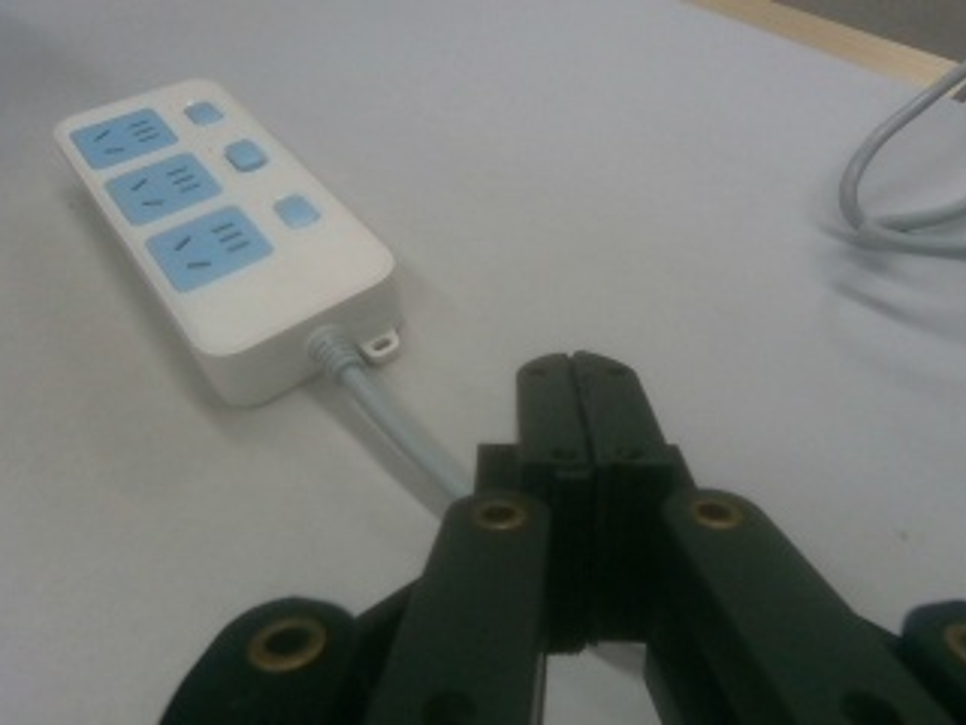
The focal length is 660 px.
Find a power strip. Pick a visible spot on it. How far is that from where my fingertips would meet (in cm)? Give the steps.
Where the fingertips would meet: at (564, 400), depth ≈ 11.2 cm
Power strip: at (267, 267), depth ≈ 22.1 cm
Forward = object depth − fingertip depth = 22.1 − 11.2 = 10.9 cm
Right of the fingertips ≈ -9.1 cm
Down from the fingertips ≈ -3.8 cm
Straight-line distance = √(forward² + right² + down²) = √(10.9² + (-9.1)² + (-3.8)²) = 14.7 cm
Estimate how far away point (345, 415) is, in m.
0.220
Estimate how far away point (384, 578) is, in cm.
18.6
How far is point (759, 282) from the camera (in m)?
0.267
